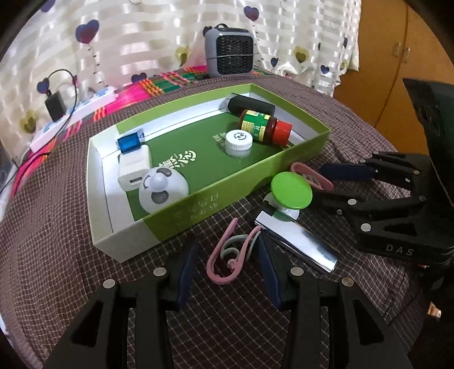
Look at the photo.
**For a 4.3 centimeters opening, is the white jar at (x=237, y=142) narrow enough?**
yes

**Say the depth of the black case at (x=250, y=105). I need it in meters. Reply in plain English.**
Relative to the camera, the black case at (x=250, y=105) sits at a depth of 0.198 meters.

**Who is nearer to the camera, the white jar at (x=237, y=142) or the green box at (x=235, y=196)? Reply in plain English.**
Of the white jar at (x=237, y=142) and the green box at (x=235, y=196), nearest the camera position is the green box.

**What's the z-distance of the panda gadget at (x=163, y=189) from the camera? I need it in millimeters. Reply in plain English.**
Relative to the camera, the panda gadget at (x=163, y=189) sits at a depth of 123 millimeters.

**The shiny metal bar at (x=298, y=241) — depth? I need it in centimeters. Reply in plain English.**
The z-distance from the camera to the shiny metal bar at (x=298, y=241) is 11.7 centimeters.

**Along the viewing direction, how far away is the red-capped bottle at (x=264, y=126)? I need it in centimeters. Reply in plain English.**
Relative to the camera, the red-capped bottle at (x=264, y=126) sits at a depth of 16.7 centimeters.

